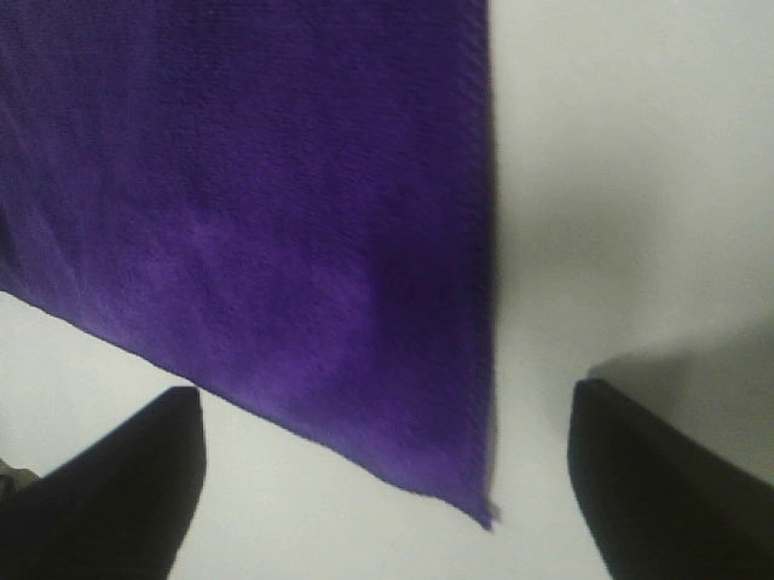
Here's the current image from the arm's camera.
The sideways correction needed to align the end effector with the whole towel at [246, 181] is 36 millimeters to the left.
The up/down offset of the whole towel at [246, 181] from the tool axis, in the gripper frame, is 37 millimeters up.
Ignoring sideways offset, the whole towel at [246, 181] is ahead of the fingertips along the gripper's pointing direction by 57 millimeters.
